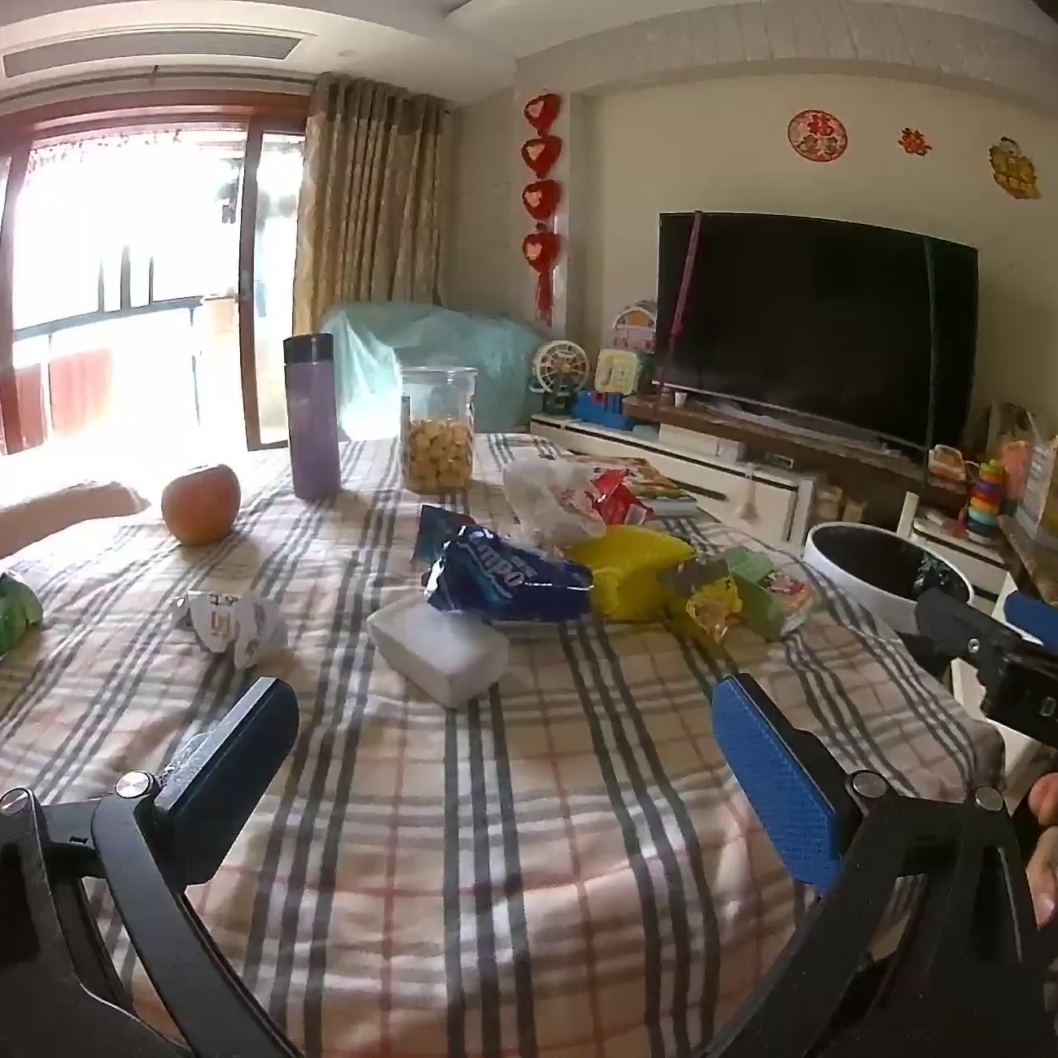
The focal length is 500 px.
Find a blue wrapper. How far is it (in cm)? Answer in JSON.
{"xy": [487, 578], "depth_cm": 29.4}
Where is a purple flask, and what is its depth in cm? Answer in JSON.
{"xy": [311, 373], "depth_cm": 52.9}
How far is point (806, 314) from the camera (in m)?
1.31
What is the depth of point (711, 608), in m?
0.31
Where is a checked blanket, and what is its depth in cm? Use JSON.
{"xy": [550, 868], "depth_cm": 17.6}
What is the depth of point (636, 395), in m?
1.88
